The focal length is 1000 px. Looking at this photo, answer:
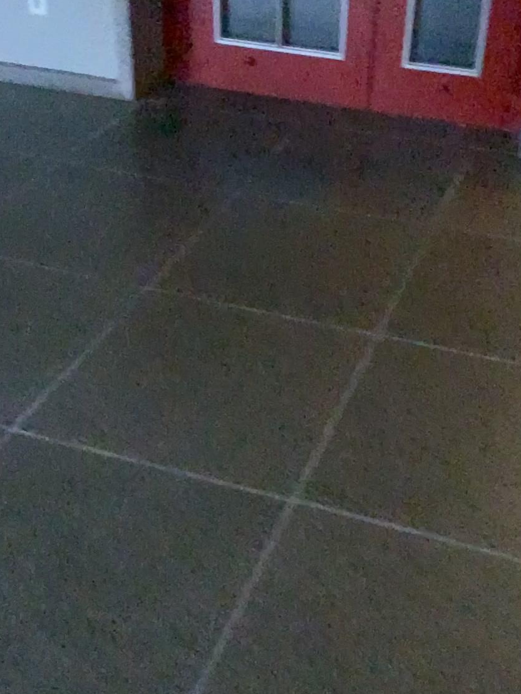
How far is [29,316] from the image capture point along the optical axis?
105 inches

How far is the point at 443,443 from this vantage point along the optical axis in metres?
2.23

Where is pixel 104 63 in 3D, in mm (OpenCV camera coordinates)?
(-627, -1146, 4033)

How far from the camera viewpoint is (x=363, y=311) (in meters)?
2.69

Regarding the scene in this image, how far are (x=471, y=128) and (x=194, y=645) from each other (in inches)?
103

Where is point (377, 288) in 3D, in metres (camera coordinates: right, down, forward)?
(0.33, -0.16, 2.79)

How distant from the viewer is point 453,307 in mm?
2722

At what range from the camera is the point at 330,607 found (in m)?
1.82

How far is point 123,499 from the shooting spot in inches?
81.4

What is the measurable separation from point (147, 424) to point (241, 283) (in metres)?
0.67

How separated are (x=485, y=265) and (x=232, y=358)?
35.2 inches

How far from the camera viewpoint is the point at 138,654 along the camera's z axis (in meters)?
1.73

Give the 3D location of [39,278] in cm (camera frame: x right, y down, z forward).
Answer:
(-62, -19, 283)

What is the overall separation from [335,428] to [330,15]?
2.18m

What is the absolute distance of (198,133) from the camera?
149 inches

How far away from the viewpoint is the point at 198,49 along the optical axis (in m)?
4.11
